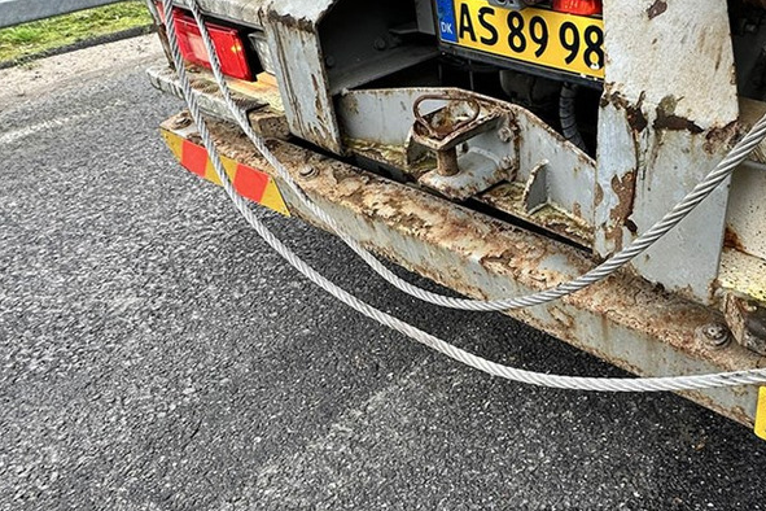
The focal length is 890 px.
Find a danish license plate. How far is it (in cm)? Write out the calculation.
Location: (522, 34)
Edge pixels: (436, 14), (603, 53)
Span in pixels = √((603 - 436)² + (53 - 14)²) = 171 px
Physical span ≈ 35.8 cm
Depth = focal length × physical span / span in pixels = 890 × 35.8 / 171 = 186.3 cm
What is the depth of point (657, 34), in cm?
147.7
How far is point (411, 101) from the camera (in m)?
2.02
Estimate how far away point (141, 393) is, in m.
2.22
